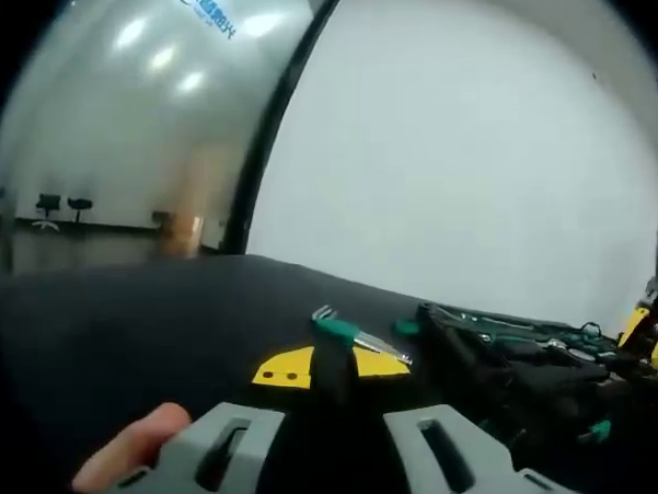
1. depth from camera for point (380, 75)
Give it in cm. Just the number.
60.6
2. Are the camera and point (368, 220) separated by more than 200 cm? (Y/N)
N
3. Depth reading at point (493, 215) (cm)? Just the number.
55.1
